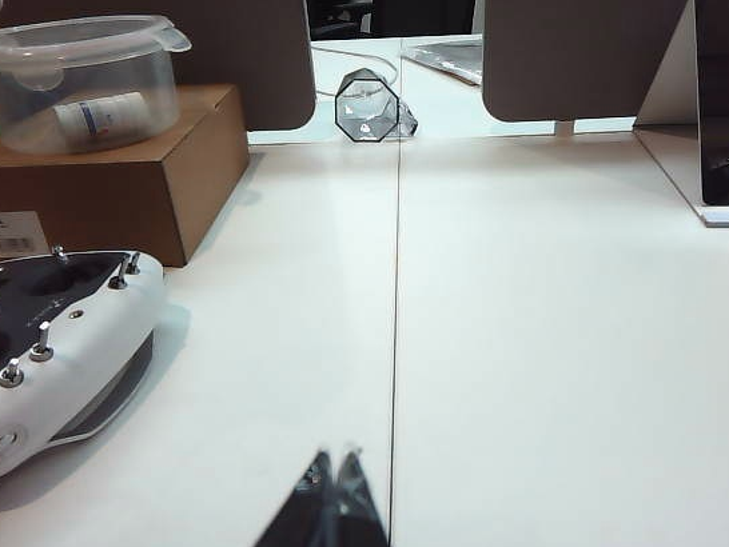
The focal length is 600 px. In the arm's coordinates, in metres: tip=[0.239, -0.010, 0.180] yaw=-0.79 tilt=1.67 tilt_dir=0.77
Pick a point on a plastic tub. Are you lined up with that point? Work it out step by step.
Plastic tub: pixel (86, 78)
Where the gripper would land if lowered straight down: below the picture
Offset right in the picture ≈ -0.222 m
Offset up in the picture ≈ 0.386 m
Picture right, in the arm's axes = (cos(yaw), sin(yaw)) = (cos(-0.79), sin(-0.79)) = (0.704, -0.710)
Picture up, in the arm's axes = (-sin(yaw), cos(yaw)) = (0.710, 0.704)
Move = offset right · picture right + offset up · picture up = -0.222 · (0.704, -0.710) + 0.386 · (0.710, 0.704) = (0.118, 0.429) m
New position = tip + move = (0.239, -0.010) + (0.118, 0.429) = (0.357, 0.419) m
Length of the move = √(0.118² + 0.429²) = 0.445 m
Lined up (within 0.02 m)? 0.445 ≥ 0.02, so no
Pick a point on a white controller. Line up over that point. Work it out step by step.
White controller: pixel (39, 354)
Where the gripper would land if lowered straight down: below the picture
Offset right in the picture ≈ -0.164 m
Offset up in the picture ≈ 0.171 m
Picture right, in the arm's axes = (cos(yaw), sin(yaw)) = (cos(-0.79), sin(-0.79)) = (0.704, -0.710)
Picture up, in the arm's axes = (-sin(yaw), cos(yaw)) = (0.710, 0.704)
Move = offset right · picture right + offset up · picture up = -0.164 · (0.704, -0.710) + 0.171 · (0.710, 0.704) = (0.006, 0.237) m
New position = tip + move = (0.239, -0.010) + (0.006, 0.237) = (0.245, 0.227) m
Length of the move = √(0.006² + 0.237²) = 0.237 m
Lined up to begin with (within 0.02 m)? 0.237 ≥ 0.02, so no
